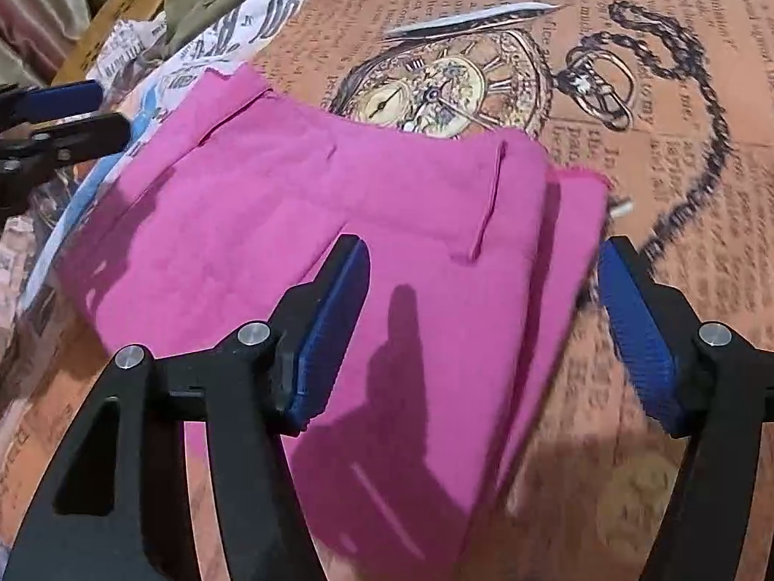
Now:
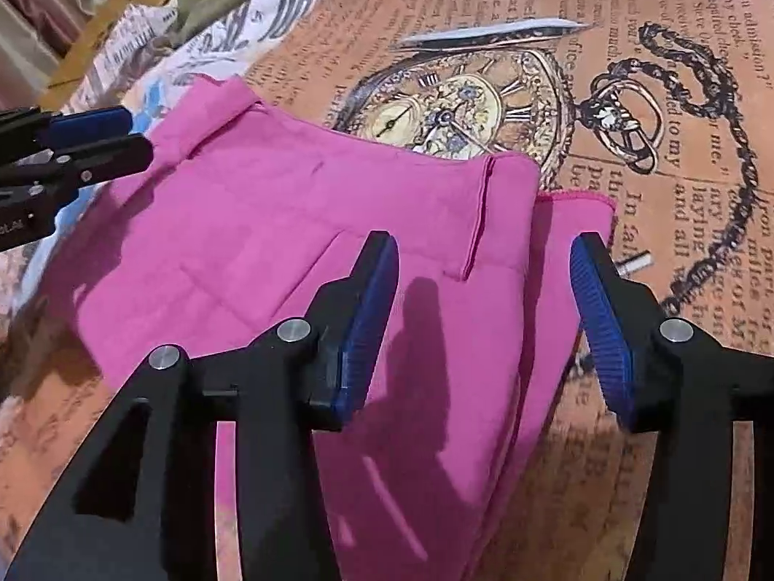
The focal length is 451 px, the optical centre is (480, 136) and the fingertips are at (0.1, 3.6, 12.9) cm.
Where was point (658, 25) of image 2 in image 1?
[626, 1]
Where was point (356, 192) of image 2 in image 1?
[369, 174]
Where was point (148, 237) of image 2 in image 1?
[157, 227]
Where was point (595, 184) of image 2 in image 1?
[575, 143]
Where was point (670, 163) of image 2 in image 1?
[644, 121]
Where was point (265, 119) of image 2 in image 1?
[277, 105]
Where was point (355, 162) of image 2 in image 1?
[367, 144]
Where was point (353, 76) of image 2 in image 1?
[344, 66]
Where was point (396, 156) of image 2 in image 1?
[403, 138]
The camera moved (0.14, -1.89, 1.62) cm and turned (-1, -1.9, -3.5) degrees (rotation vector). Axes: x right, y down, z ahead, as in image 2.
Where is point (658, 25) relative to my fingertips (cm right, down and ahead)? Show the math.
Same point in image 1: (626, 1)
Lens distortion: large, but it has little effect on this depth
Without the rotation = (626, 1) rotated by (1, 1.9, 3.5) degrees = (652, 1)
Shift in y = 1 - 25 = -24 px
Pixels from centre = 1 - 136 = -135 px
Depth = (focal length × move down - pixels from centre × move ahead) / shift = (451 × (-1.89) - (-135) × 1.62) / (-24) = (-852.39 - (-218.7)) / (-24) = -633.69 / (-24) = 26.4 cm
Right of the camera ≈ 11.3 cm
Down from the camera ≈ -7.0 cm
Offset = (right, down, depth) - fingertips = (11.3, -7.0, 26.4) - (0.1, 3.6, 12.9) = (11.2, -10.6, 13.5) cm
Is that point where the fingertips would close? no
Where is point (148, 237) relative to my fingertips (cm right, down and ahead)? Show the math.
Same point in image 1: (157, 227)
Lens distortion: too large to triangulate
Depth by eye ≈ 17.3 cm
Right of the camera ≈ -16.3 cm
Down from the camera ≈ 5.0 cm
Offset = (right, down, depth) - fingertips = (-16.3, 5.0, 17.3) - (0.1, 3.6, 12.9) = (-16.4, 1.4, 4.4) cm
Is that point where the fingertips would close? no
